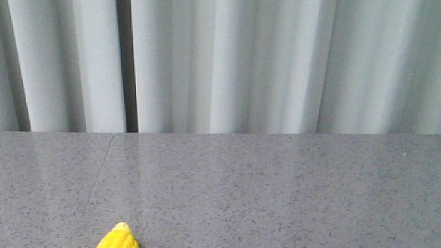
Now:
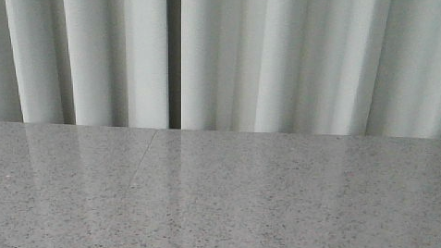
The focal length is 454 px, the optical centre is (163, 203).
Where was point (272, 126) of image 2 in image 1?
[227, 126]
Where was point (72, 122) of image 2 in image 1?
[27, 129]
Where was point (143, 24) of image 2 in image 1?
[94, 30]
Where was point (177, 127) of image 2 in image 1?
[135, 130]
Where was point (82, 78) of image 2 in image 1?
[35, 84]
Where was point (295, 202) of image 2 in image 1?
[250, 211]
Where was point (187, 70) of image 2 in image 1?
[141, 75]
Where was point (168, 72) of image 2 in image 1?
[122, 77]
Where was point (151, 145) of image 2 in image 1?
[108, 153]
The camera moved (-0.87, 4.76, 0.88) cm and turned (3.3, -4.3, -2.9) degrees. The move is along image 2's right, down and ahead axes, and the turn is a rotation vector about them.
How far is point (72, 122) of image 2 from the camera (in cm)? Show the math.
In image 1: (27, 129)
Lens distortion: small
Corrected for the turn = (27, 129) rotated by (-3.3, 4.3, 2.9) degrees = (67, 151)
Parallax in y = 151 - 122 = 29 px
Pixels from centre = 151 - 203 = -52 px
Depth = (focal length × move down - pixels from centre × move ahead) / parallax = (454 × 4.76 - (-52) × 0.88) / 29 = (2161.04 - (-45.76)) / 29 = 2206.8 / 29 = 76.1 cm
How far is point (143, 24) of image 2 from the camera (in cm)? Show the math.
In image 1: (94, 30)
Lens distortion: small
Corrected for the turn = (94, 30) rotated by (-3.3, 4.3, 2.9) degrees = (137, 58)
Parallax in y = 58 - 24 = 34 px
Pixels from centre = 58 - 203 = -145 px
Depth = (focal length × move down - pixels from centre × move ahead) / parallax = (454 × 4.76 - (-145) × 0.88) / 34 = (2161.04 - (-127.6)) / 34 = 2288.64 / 34 = 67.3 cm
